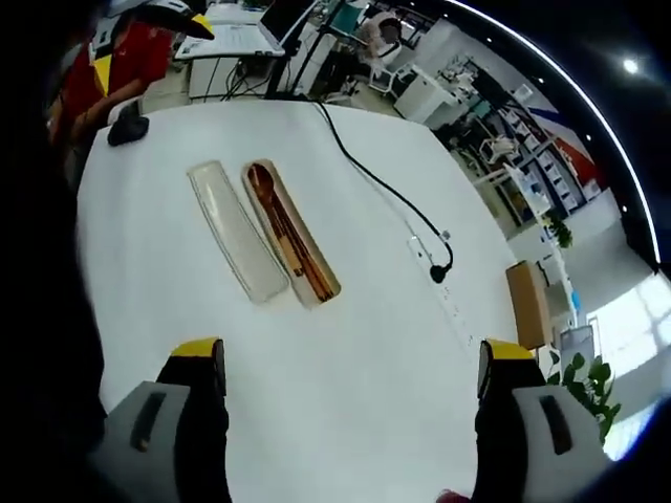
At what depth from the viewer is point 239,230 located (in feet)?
0.91

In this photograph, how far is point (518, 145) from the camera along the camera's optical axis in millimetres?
3126

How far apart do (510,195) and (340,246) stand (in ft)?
15.36

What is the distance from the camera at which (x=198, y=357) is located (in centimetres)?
7.6

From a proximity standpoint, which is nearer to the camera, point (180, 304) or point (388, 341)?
point (180, 304)

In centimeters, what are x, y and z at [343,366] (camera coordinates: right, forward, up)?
(-0.4, 25.8, -15.7)

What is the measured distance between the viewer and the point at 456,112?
311.9cm

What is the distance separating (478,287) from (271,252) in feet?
1.60

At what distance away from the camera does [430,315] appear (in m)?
0.36

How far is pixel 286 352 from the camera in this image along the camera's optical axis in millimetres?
235

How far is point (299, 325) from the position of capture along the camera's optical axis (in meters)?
0.26

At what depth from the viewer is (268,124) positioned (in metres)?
0.40

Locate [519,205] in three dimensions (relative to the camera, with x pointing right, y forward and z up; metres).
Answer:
(3.439, 3.387, 0.793)

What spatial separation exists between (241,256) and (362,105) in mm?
2800

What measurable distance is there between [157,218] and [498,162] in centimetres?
513.5

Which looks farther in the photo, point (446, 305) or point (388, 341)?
point (446, 305)

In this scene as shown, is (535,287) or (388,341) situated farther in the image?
(535,287)

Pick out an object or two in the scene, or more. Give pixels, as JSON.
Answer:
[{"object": "mouse", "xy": [128, 130]}]
